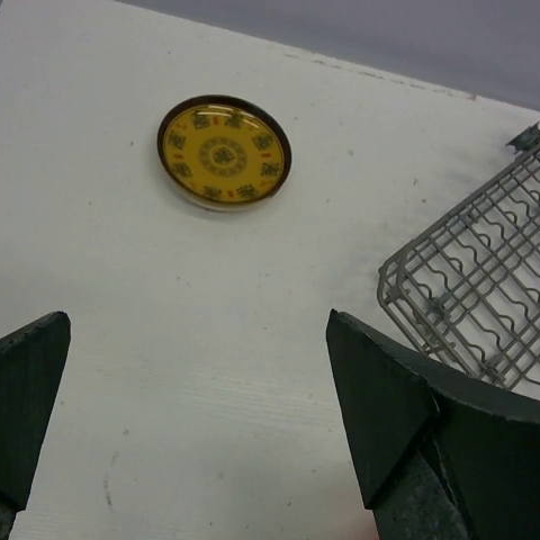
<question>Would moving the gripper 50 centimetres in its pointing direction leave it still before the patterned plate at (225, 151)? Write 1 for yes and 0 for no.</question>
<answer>0</answer>
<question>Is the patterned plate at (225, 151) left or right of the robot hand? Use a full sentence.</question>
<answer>In this image, the patterned plate at (225, 151) sits on the gripper's right.</answer>
